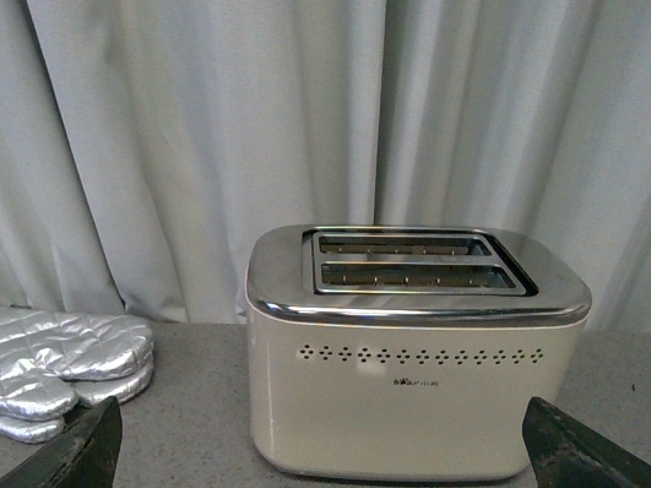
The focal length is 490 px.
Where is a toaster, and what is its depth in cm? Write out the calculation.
Position in the image: (403, 343)
Endpoints: (249, 352), (571, 355)
Apparent span = √((571 − 249)² + (355 − 352)²) = 322 px
True span ≈ 22.9 cm
Depth = focal length × true span ÷ apparent span = 490 × 22.9 ÷ 322 = 34.8 cm
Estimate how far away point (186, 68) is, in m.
0.497
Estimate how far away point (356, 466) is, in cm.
39.9
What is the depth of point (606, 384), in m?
0.531
